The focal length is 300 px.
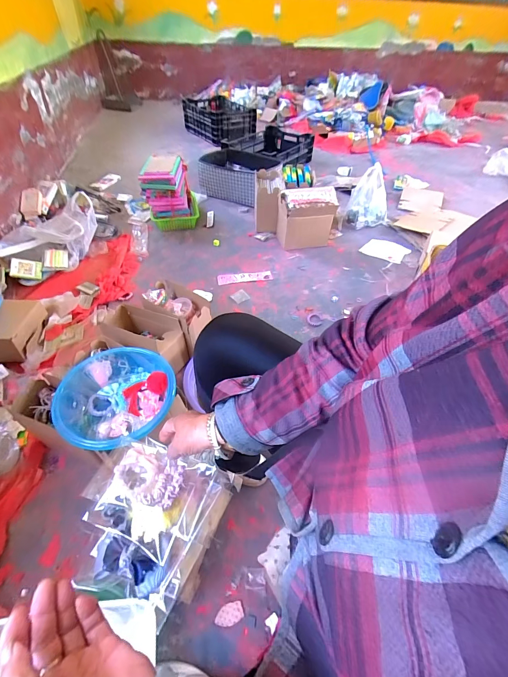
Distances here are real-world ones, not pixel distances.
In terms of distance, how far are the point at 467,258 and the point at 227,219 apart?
1.688 meters

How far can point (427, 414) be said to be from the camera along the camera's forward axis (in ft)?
0.588

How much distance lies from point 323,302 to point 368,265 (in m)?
0.385

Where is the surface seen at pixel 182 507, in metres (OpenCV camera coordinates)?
(-0.110, 0.258, 0.463)

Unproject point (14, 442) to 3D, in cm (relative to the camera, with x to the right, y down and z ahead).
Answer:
(-61.5, 26.6, 77.7)

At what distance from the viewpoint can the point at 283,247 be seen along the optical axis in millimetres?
1512

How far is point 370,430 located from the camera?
8.84 inches

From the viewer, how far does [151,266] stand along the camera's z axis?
4.554 feet

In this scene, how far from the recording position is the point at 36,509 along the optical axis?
68.6cm

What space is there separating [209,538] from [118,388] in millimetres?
362

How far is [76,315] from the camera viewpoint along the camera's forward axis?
1.108 meters

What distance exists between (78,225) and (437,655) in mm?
1583

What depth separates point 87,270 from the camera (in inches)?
53.39

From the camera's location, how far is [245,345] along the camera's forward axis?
469 mm

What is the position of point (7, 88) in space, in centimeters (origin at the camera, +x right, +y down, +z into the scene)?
(-127.5, -129.5, 156.6)

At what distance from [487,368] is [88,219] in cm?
160.6

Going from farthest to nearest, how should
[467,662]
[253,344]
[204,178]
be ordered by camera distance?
[204,178]
[253,344]
[467,662]

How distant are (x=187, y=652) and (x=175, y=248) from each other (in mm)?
1414

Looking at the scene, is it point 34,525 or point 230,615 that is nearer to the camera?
point 230,615

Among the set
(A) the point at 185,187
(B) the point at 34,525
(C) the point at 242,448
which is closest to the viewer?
(C) the point at 242,448

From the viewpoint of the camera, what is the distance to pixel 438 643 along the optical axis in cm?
14.4

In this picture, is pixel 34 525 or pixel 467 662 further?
pixel 34 525

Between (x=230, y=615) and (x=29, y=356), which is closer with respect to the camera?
(x=230, y=615)
